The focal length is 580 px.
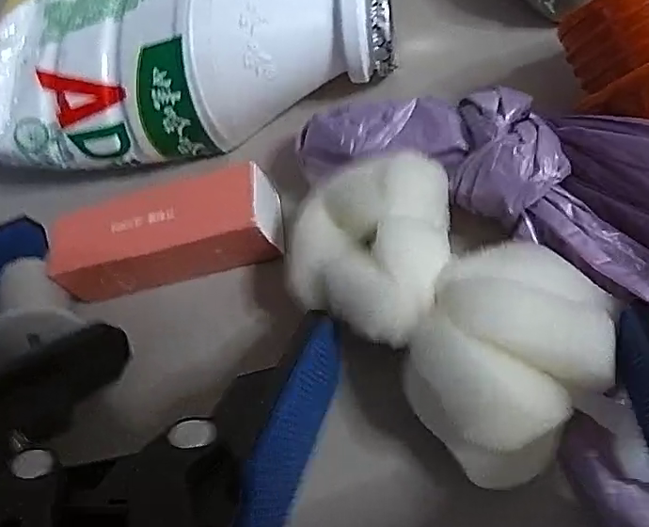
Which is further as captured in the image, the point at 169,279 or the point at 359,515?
the point at 169,279

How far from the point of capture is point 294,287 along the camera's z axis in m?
0.131

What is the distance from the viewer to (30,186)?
195mm

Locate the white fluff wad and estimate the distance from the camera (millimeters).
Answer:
(479, 342), 104 millimeters

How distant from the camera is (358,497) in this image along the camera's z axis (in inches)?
4.87

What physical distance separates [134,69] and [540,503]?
0.149 metres

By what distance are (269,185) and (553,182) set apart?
71mm

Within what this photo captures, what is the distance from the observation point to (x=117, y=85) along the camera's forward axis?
6.05 inches

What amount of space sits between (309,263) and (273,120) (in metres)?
0.062

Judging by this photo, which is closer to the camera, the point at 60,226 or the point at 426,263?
the point at 426,263

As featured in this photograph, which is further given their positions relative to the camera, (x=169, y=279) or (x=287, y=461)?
(x=169, y=279)

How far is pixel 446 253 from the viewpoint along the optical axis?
0.117 metres

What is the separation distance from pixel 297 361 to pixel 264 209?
0.050m

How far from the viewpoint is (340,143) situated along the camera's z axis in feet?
0.463

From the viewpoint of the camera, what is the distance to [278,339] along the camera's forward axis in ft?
0.473

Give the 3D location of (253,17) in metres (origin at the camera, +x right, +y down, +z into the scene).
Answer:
(-0.021, -0.063, 0.143)

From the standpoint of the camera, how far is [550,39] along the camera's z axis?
154 mm

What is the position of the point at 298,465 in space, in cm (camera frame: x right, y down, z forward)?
(-0.6, 3.6, 10.0)
